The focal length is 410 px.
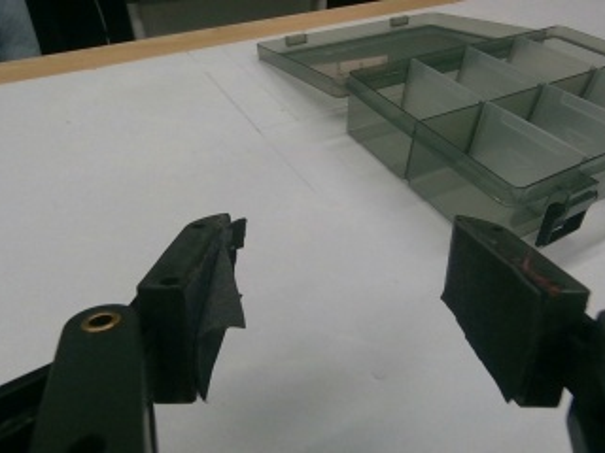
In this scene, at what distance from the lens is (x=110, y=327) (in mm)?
66

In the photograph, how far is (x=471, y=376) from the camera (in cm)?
15.5

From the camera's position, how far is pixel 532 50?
0.950ft

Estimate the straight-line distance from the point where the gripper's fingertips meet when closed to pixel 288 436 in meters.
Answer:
0.069

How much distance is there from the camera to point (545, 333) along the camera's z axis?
70 mm

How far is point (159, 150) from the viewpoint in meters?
0.257

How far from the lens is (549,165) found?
0.665ft

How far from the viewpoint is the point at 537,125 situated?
0.825 feet

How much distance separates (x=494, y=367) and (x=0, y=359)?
0.562 feet

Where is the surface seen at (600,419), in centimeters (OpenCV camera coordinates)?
(4.5, 2.9, 6.2)

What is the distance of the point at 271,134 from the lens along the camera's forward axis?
0.895 ft

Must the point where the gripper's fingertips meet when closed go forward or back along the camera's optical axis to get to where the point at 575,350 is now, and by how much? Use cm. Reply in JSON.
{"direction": "back", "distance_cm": 4.5}

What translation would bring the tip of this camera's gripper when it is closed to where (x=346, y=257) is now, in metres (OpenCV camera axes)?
(0.012, 0.007, 0.082)

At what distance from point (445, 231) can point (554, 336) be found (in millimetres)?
145

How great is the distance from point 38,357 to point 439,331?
0.158m

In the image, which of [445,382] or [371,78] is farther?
[371,78]

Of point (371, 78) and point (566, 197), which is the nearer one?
point (566, 197)

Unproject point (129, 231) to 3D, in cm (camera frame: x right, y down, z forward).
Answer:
(-8.7, 0.2, 20.6)

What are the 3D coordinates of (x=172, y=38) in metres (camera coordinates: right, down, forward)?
(-0.140, -0.204, 0.443)

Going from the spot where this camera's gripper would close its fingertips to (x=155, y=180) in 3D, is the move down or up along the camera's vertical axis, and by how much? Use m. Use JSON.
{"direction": "up", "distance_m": 0.034}

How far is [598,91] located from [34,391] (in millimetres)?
323

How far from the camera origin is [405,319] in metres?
0.172

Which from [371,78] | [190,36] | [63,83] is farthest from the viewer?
[190,36]

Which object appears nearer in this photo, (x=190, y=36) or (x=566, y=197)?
(x=566, y=197)

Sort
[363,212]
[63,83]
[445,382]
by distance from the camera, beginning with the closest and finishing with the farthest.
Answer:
[445,382]
[363,212]
[63,83]

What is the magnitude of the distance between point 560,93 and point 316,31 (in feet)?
0.842
